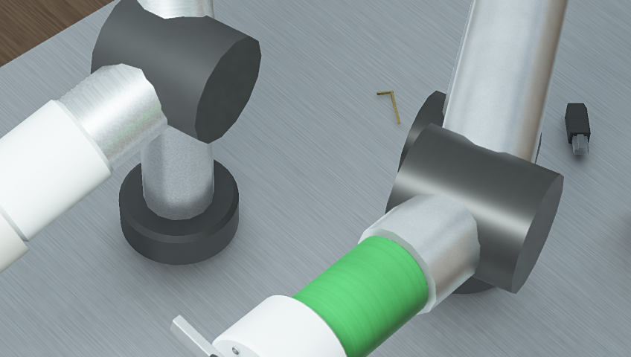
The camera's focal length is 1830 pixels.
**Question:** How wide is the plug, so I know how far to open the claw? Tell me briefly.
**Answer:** Around 0.02 metres across.

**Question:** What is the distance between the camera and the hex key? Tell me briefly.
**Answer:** I'd estimate 1.52 metres.

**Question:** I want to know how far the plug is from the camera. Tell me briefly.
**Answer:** It's about 1.49 metres away.

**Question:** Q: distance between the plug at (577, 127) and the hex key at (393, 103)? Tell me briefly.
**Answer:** About 0.15 metres apart.

